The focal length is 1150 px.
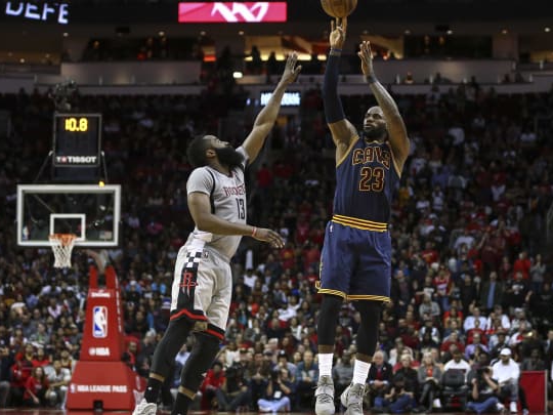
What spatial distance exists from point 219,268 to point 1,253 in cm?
2173

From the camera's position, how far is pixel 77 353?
2287 cm

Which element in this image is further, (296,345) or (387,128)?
(296,345)

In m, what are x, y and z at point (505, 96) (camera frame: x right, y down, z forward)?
(7.24, -3.50, 36.12)

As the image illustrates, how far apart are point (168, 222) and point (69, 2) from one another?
11.0 meters

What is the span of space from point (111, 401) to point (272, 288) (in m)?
7.77

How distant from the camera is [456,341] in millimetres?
20946

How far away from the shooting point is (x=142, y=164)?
113 ft

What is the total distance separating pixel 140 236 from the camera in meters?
30.6

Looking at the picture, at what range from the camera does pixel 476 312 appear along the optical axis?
893 inches

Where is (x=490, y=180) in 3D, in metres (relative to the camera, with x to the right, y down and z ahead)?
(5.79, -0.72, 31.02)

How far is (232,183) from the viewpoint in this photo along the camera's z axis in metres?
9.30

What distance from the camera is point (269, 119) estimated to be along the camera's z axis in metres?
9.64

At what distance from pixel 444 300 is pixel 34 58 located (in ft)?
89.2

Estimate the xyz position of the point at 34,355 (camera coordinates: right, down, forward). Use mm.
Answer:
(-4704, 2865, 22456)

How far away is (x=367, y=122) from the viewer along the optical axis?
30.7ft

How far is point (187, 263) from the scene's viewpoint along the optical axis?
906cm

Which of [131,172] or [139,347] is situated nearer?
[139,347]

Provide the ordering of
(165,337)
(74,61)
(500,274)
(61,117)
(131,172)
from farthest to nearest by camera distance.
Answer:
(74,61)
(131,172)
(500,274)
(61,117)
(165,337)

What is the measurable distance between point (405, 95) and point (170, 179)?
8368 mm

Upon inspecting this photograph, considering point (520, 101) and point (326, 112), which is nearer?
point (326, 112)

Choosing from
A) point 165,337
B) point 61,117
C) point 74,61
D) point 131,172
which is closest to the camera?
point 165,337

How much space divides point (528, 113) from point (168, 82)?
518 inches
